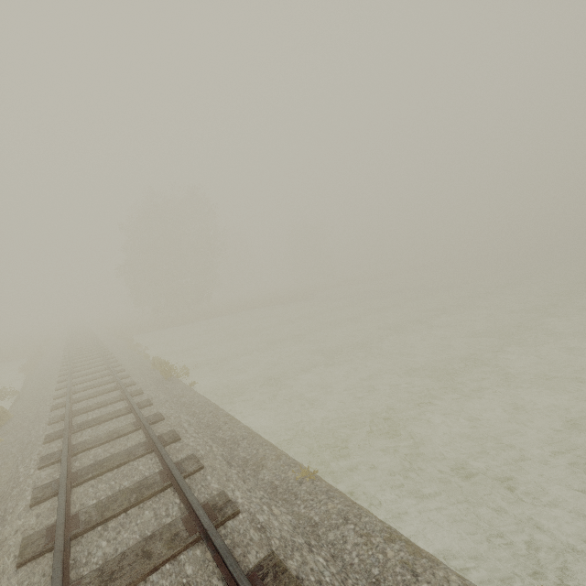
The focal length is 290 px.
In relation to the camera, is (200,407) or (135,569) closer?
(135,569)

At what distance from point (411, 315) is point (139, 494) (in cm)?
1964

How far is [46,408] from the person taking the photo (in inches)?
386

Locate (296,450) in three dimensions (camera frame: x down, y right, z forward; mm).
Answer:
(4053, 82, 7520)

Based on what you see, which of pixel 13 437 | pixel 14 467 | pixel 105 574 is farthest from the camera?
pixel 13 437

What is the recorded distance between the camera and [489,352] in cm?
1220

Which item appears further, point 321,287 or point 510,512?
point 321,287

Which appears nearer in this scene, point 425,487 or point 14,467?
point 425,487

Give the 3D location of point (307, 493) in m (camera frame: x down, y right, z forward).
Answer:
(3.08, 0.22, 4.49)

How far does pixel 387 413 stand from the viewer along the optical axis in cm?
863

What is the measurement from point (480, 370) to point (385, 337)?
257 inches

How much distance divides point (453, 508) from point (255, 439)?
152 inches

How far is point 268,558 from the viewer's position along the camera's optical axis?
333 cm

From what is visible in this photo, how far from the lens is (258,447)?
5.94 metres

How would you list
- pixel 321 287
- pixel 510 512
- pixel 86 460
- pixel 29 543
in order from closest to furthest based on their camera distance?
1. pixel 29 543
2. pixel 510 512
3. pixel 86 460
4. pixel 321 287

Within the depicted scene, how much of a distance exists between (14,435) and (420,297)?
27.7 meters

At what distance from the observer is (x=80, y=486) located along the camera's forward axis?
17.4 feet

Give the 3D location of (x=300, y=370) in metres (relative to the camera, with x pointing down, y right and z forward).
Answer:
(3.58, 0.36, 13.55)

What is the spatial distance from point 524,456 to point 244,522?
5891 mm

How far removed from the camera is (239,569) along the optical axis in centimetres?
307

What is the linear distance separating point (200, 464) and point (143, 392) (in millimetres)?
5577

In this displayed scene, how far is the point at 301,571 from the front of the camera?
319 cm

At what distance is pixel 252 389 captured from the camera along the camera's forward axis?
1212 centimetres
